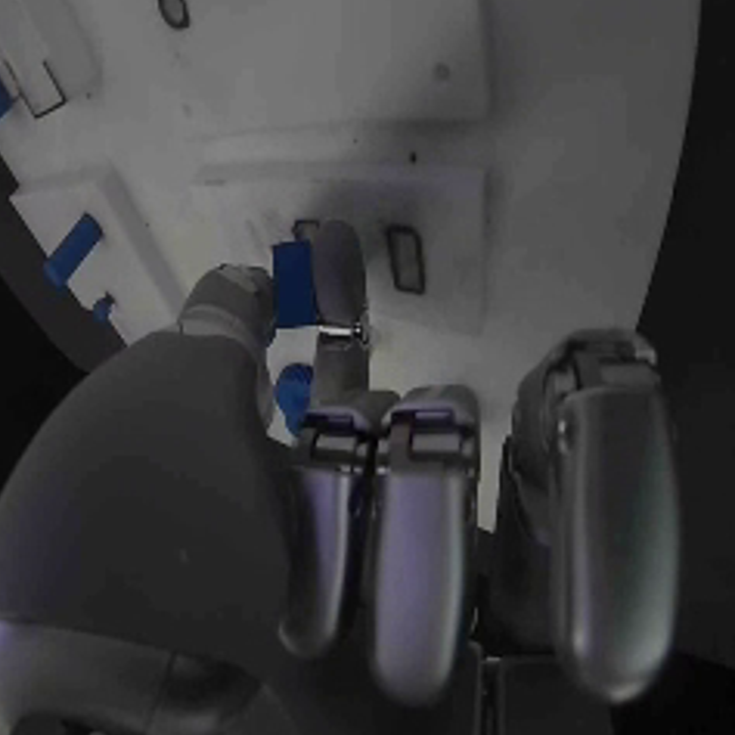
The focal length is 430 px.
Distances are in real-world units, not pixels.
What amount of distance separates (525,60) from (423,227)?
5.1cm

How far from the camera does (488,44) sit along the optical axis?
93 mm

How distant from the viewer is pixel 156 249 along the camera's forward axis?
0.218m

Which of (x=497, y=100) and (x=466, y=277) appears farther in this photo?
(x=466, y=277)

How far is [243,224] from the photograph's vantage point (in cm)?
16.2

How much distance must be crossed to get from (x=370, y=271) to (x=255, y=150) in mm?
56

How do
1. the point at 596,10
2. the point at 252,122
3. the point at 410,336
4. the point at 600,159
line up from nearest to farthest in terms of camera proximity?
the point at 596,10 < the point at 600,159 < the point at 252,122 < the point at 410,336

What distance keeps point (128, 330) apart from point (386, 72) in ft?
1.068

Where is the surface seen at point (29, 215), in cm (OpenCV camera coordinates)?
(-24.5, -9.2, 23.5)

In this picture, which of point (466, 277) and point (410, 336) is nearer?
point (466, 277)

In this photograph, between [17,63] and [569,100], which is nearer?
[569,100]

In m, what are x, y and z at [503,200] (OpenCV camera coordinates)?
(0.041, -0.039, 0.120)

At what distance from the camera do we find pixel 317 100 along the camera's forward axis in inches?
4.39

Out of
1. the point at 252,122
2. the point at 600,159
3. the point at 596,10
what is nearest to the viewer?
the point at 596,10

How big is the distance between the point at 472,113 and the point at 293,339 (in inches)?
5.88

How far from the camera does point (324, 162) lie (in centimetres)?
13.6

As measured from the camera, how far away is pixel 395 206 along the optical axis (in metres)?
0.128

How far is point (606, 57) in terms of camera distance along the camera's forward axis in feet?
0.270

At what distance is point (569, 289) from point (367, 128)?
0.075m

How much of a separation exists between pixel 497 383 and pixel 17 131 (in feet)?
0.997

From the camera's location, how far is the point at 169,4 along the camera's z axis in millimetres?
102

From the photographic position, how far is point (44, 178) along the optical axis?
0.214 meters

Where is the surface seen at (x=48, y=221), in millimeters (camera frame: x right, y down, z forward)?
(-218, -83, 229)
